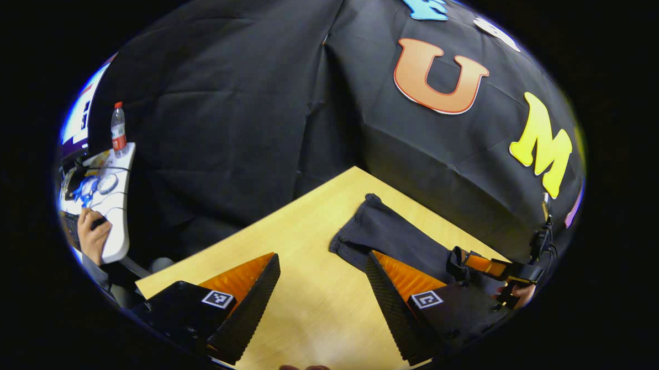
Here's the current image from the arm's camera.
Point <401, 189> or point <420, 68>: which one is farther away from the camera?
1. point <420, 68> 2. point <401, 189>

2

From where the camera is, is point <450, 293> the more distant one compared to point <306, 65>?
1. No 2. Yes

1

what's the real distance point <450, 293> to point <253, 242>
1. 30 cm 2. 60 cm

1

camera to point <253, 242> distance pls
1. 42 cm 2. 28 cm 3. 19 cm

2

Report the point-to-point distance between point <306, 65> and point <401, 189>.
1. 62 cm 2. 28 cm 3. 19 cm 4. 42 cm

1

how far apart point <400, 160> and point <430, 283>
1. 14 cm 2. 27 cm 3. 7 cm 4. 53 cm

4

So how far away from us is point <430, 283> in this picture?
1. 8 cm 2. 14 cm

1

